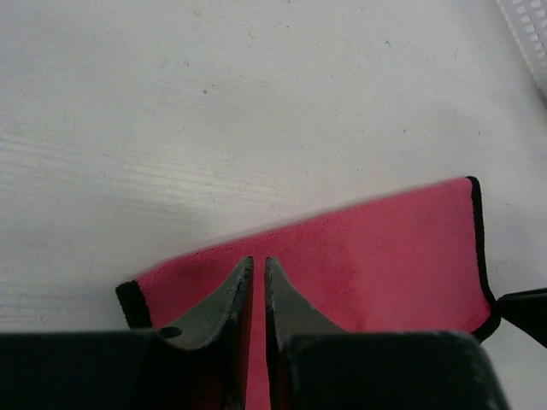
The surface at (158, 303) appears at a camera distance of 7 in.
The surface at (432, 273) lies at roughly 11 in from the camera.
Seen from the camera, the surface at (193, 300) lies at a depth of 4 in.
